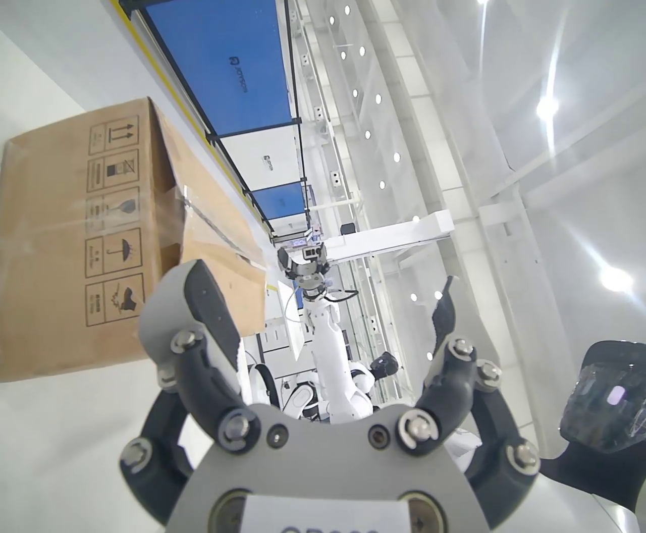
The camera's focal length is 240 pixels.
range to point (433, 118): 5.09 metres
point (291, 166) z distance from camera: 3.63 metres
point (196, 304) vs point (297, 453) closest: point (297, 453)
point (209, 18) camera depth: 1.68 metres
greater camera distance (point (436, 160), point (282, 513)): point (436, 160)
